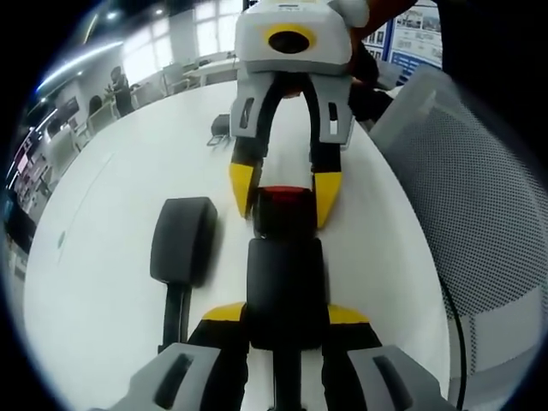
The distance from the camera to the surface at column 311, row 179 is 197 millimeters.
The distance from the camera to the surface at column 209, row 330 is 73 millimeters.
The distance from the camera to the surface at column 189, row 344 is 59 millimeters.
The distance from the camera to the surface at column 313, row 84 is 114 millimeters.
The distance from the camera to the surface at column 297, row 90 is 143 millimeters.
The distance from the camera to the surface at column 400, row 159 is 208 millimeters.
